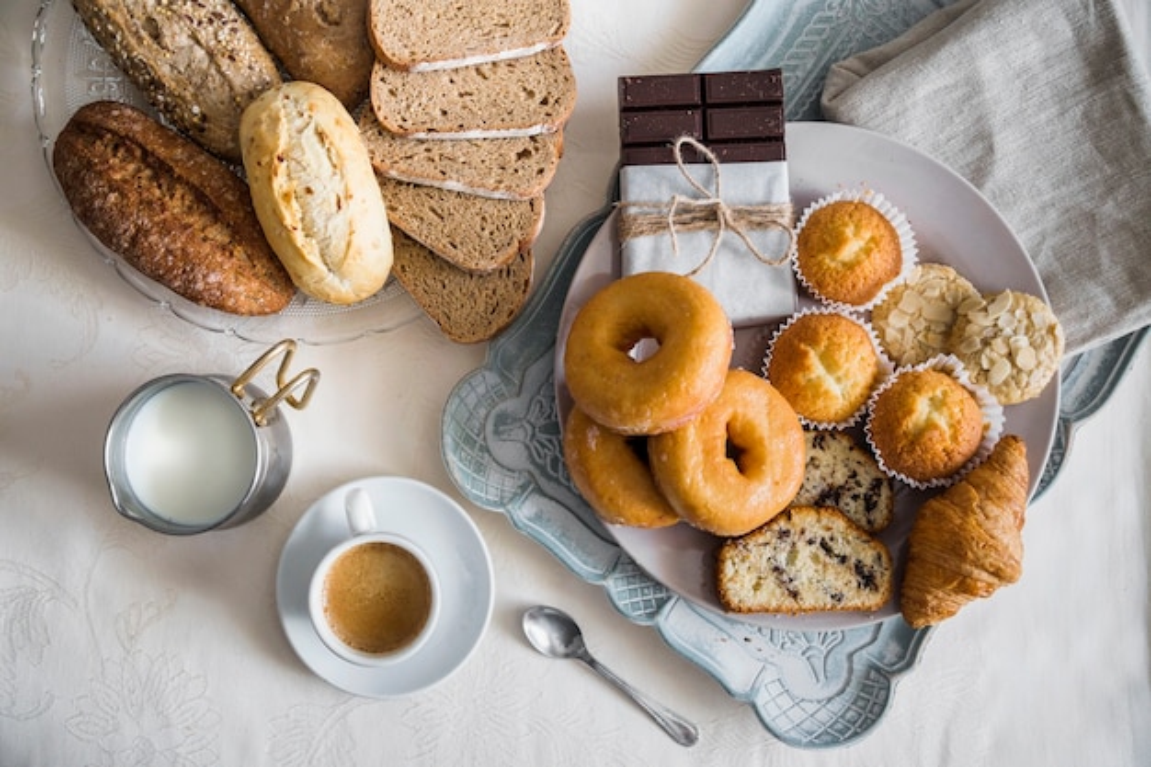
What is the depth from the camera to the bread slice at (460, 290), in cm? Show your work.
Opposite edges: (393, 274), (533, 274)
Real size across the line of sight ≈ 7.8 cm
Size in pixels = 533 - 393 = 140 px
Focal length ≈ 1460 px
Depth = focal length × real size / size in pixels = 1460 × 7.8 / 140 = 81.3 cm
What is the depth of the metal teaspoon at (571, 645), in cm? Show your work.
Opposite edges: (522, 616), (699, 732)
Real size across the line of sight ≈ 11.9 cm
Size in pixels = √((699 - 522)² + (732 - 616)²) = 212 px
Depth = focal length × real size / size in pixels = 1460 × 11.9 / 212 = 82.0 cm
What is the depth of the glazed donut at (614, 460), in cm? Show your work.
Opposite edges: (573, 407), (657, 528)
Real size across the line of sight ≈ 7.8 cm
Size in pixels = √((657 - 573)² + (528 - 407)²) = 147 px
Depth = focal length × real size / size in pixels = 1460 × 7.8 / 147 = 77.5 cm
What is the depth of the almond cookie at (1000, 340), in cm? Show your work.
Opposite edges: (948, 346), (1064, 346)
Real size across the line of sight ≈ 6.2 cm
Size in pixels = 1064 - 948 = 116 px
Depth = focal length × real size / size in pixels = 1460 × 6.2 / 116 = 78.0 cm
